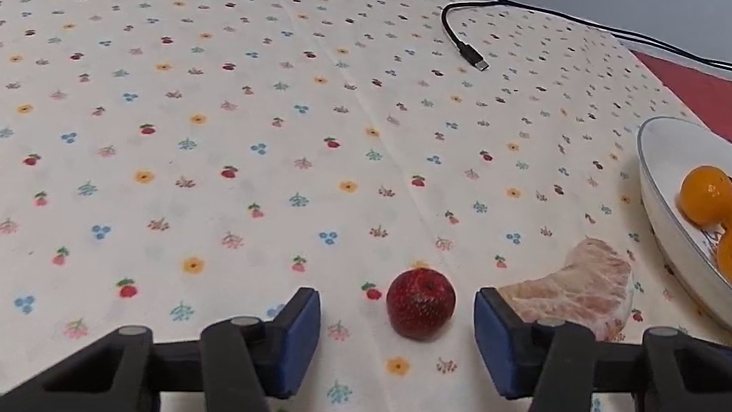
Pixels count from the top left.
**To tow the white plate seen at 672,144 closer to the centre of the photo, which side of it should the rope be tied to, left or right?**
left

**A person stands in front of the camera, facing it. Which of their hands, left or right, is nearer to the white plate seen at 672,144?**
left

